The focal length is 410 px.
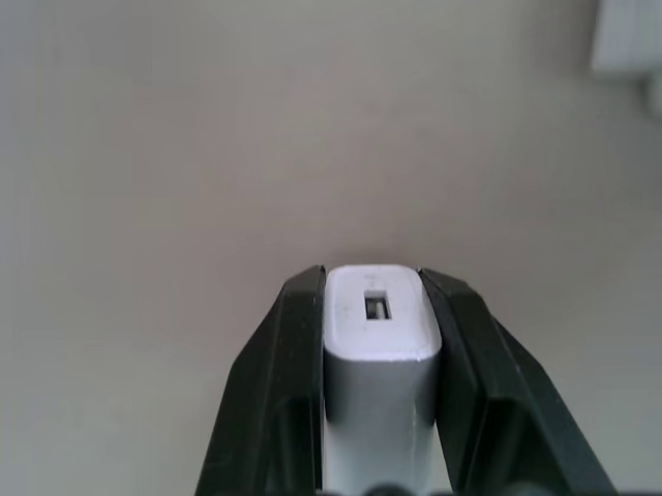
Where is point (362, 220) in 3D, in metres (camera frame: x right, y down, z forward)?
(0.008, -0.007, 0.107)

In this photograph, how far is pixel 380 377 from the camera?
72 millimetres

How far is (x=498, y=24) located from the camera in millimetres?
92

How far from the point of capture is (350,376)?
7.3 centimetres

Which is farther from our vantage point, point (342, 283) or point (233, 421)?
point (342, 283)

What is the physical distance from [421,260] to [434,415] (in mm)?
43

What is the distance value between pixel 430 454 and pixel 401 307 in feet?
0.10

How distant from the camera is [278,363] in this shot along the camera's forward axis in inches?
2.63

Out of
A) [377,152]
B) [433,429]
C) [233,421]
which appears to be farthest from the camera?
[377,152]

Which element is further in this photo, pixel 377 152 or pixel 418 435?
pixel 377 152

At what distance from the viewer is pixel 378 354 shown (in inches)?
2.86

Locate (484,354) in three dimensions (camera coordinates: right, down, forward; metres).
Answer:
(0.025, 0.017, 0.066)

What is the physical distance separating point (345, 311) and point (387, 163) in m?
0.04

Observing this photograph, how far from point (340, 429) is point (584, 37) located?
0.10 metres

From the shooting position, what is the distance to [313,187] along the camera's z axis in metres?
0.10

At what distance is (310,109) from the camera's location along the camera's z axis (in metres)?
0.10

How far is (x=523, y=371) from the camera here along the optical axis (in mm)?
64

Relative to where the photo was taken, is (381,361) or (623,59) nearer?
(381,361)

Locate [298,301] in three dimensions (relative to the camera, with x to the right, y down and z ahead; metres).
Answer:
(-0.006, 0.010, 0.081)

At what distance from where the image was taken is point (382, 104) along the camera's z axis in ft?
0.32

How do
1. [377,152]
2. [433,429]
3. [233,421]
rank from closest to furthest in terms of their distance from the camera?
[233,421] < [433,429] < [377,152]

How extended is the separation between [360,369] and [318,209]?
4.7 centimetres
